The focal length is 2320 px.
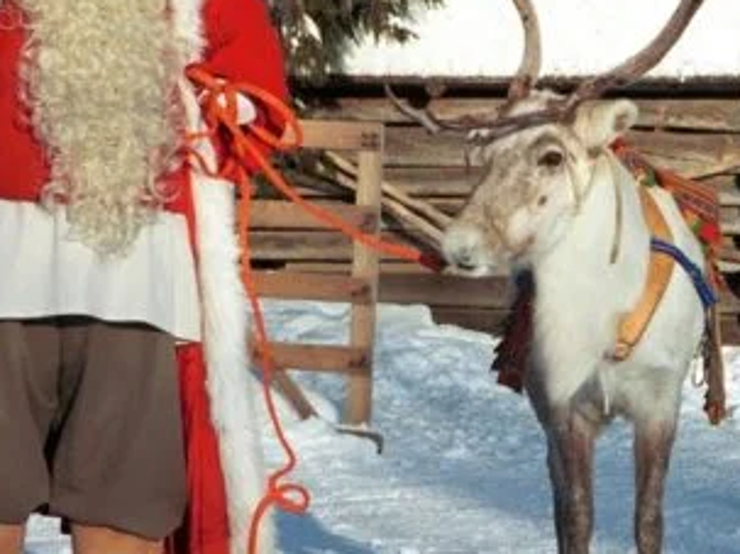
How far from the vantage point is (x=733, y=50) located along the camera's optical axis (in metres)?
17.3

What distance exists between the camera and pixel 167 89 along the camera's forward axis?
21.0ft

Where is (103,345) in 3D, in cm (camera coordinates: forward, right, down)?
(619, -71, 18)

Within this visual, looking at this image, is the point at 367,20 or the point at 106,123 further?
the point at 367,20

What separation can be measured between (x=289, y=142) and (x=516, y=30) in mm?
11127

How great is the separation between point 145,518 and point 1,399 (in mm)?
510

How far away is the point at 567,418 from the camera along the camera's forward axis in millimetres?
6563

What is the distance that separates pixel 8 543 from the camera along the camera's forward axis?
6.13 meters

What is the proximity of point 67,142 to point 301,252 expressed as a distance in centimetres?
916

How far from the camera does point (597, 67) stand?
1730 cm

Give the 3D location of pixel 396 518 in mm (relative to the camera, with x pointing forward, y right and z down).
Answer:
(9800, 114, 1019)

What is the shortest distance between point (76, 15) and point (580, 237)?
5.00ft

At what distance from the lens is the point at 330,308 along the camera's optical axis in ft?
55.8

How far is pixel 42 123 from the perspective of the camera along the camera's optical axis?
20.2 ft

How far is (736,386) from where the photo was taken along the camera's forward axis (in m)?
15.0

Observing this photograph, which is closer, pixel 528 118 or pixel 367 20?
pixel 528 118

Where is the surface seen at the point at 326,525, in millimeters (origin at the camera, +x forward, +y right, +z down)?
(9556, -180, 1023)

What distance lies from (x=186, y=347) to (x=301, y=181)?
12124 mm

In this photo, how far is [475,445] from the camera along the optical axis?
1261 cm

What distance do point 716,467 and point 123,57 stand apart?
243 inches

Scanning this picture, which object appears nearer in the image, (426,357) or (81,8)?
(81,8)
